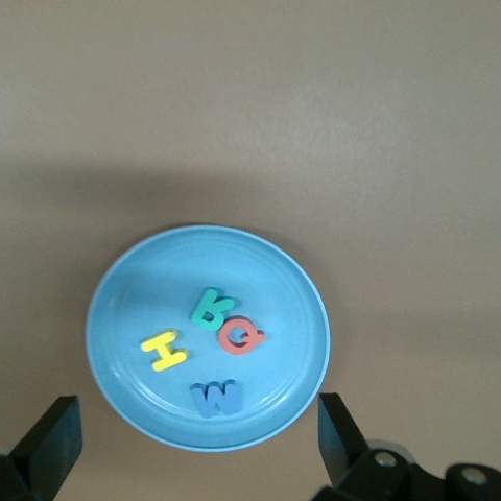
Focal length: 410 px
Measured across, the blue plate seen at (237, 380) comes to 195 mm.
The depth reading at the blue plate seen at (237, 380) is 353 mm.
